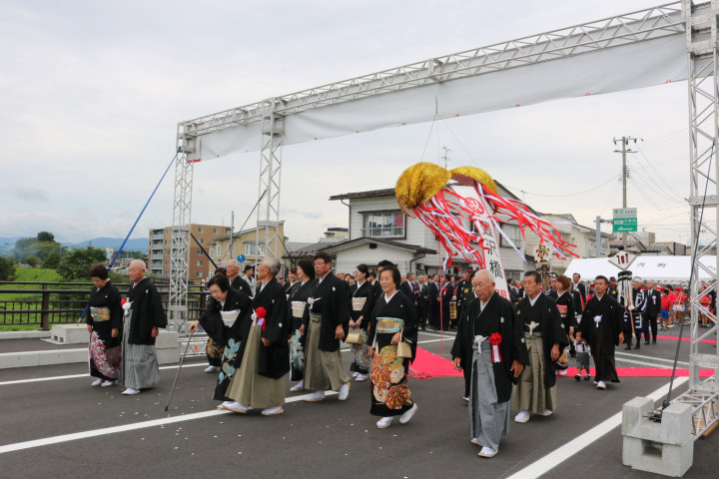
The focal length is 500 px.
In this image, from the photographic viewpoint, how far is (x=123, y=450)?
445cm

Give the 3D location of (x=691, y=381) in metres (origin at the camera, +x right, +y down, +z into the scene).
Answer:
(3.99, 1.71, 5.95)

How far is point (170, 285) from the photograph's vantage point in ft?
37.8

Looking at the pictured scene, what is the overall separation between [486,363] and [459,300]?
38.7 feet

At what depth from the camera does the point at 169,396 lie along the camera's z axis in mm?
6012

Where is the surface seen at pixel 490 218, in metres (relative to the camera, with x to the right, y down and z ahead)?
(2.01, -0.33, 7.57)

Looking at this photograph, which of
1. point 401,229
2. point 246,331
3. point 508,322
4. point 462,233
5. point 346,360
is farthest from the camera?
point 401,229

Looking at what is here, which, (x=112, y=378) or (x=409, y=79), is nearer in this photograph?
(x=112, y=378)

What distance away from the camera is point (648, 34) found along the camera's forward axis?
23.0ft

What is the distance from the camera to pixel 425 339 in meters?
13.5

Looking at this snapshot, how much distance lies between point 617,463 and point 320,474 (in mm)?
2677

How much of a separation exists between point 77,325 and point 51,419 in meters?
5.30

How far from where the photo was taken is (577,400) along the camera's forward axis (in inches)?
270

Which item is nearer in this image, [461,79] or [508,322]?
[508,322]

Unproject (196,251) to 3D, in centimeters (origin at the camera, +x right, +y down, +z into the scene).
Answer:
(-2271, 174, 6894)

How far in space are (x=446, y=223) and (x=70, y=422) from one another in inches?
219

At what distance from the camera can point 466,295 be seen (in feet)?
44.5

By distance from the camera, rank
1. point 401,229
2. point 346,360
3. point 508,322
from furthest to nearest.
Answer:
point 401,229 > point 346,360 > point 508,322

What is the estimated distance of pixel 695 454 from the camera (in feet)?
15.4

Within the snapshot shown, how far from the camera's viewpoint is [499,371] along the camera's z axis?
4691 millimetres

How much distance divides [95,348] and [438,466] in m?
5.03

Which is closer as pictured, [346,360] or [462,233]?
[462,233]

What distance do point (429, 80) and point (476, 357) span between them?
5731 millimetres
